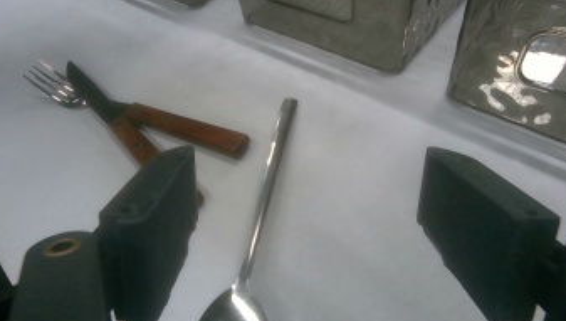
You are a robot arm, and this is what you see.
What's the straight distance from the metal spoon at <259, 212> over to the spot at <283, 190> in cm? 1.9 centimeters
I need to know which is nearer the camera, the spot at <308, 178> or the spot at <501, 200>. the spot at <501, 200>
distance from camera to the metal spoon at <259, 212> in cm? 19.9 centimeters
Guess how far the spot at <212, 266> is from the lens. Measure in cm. 18.6 centimeters
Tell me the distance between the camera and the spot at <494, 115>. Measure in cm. 21.4 centimeters
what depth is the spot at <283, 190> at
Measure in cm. 20.7 centimeters
